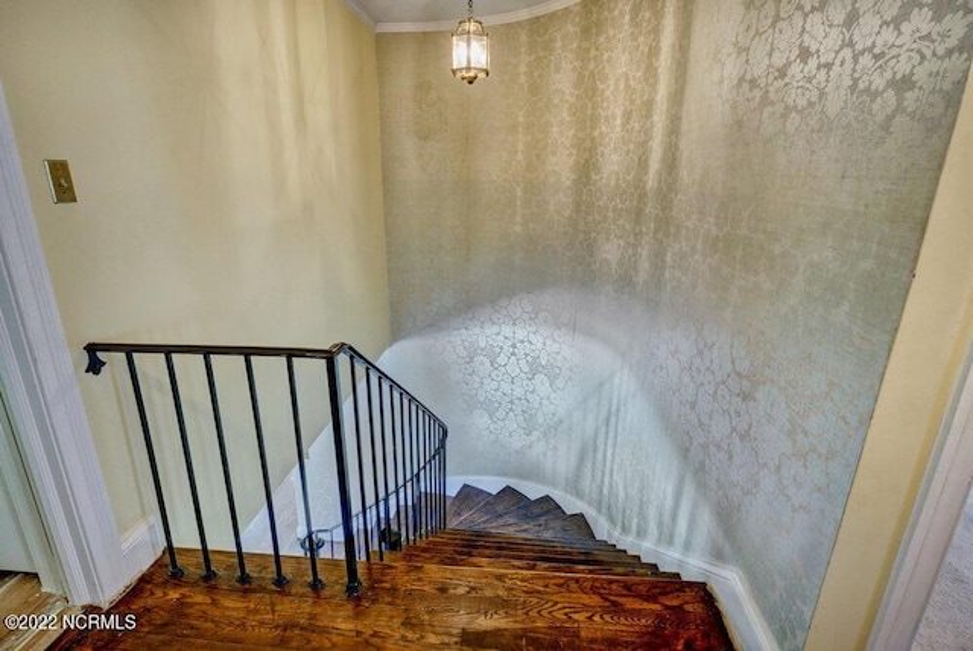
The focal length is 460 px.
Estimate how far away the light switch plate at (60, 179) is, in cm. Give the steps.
Opposite edges: (55, 159), (66, 204)
Real size ≈ 13.4 cm
Size in pixels = sqrt((66 - 55)^2 + (204 - 159)^2) = 46 px
Distance = focal length * real size / size in pixels = 460 * 13.4 / 46 = 134.0 cm
